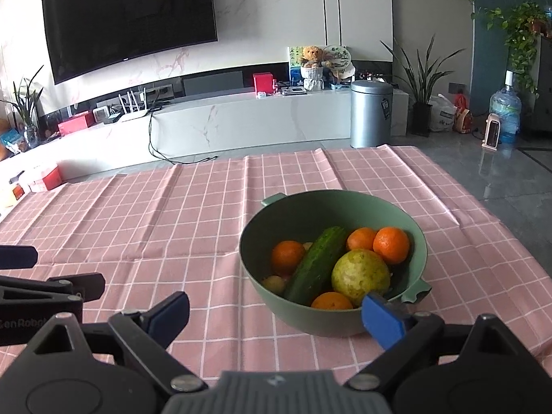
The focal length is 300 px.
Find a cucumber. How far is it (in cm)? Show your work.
Location: (315, 264)
Endpoints: (304, 257), (330, 274)
Apparent span = sqrt((330 - 304)^2 + (274 - 257)^2) = 31 px
True span ≈ 3.5 cm
Depth = focal length * true span / apparent span = 300 * 3.5 / 31 = 33.9 cm
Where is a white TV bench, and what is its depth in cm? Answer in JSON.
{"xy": [217, 126], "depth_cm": 177.2}
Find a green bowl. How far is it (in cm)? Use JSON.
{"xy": [265, 294], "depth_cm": 26.2}
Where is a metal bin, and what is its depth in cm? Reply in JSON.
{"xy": [370, 113], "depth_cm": 156.7}
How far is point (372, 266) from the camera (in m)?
0.298
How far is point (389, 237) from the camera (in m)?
0.316
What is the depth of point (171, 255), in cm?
42.9
